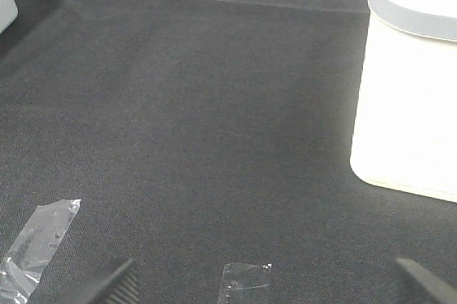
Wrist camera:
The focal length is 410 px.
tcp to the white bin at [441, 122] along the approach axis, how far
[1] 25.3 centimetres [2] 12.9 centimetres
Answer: [1] 25.3 centimetres
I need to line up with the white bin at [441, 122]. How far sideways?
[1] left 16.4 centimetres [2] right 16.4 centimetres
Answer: [2] right 16.4 centimetres
